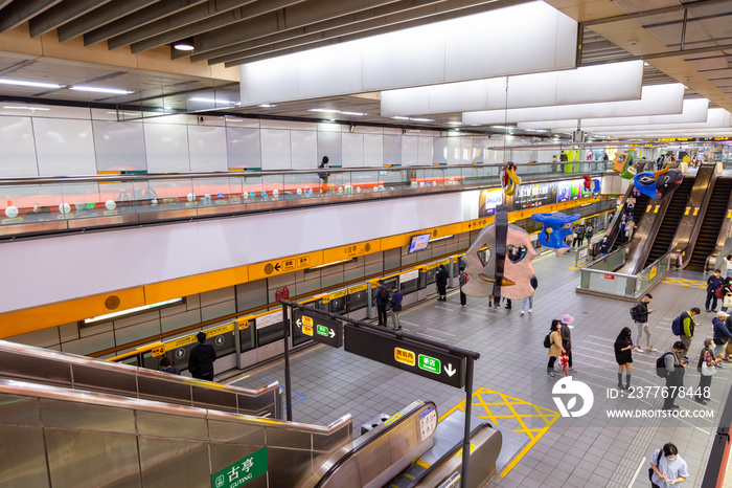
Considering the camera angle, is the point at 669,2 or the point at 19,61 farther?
the point at 19,61

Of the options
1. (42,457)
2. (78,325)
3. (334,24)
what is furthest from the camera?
(78,325)

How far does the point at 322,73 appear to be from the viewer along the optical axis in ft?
24.8

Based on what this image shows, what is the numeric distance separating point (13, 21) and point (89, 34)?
130 cm

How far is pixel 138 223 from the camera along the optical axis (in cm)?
732

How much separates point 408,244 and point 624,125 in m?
7.81

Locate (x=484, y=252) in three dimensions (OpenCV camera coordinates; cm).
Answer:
(365, 27, 1381)

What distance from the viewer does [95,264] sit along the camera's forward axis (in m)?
6.89

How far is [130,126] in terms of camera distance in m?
13.0

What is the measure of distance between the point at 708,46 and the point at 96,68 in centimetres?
855

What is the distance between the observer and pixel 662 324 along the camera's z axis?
12.9 m

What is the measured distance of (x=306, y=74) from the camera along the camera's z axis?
25.6 ft

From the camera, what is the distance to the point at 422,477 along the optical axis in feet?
20.4

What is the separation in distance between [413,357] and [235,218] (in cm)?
509

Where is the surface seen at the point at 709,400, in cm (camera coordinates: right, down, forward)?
(616, 280, 804)

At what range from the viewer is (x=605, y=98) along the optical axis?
751 centimetres

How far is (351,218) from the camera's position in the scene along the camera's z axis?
36.3 feet

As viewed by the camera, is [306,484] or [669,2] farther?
[306,484]

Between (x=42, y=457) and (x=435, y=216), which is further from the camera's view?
(x=435, y=216)

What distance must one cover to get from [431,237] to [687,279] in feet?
38.7

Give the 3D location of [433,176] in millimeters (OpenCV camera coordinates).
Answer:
(2045, -2045, 13602)

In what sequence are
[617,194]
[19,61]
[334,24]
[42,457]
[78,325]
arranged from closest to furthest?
[42,457]
[334,24]
[19,61]
[78,325]
[617,194]

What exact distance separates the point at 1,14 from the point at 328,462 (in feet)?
22.9
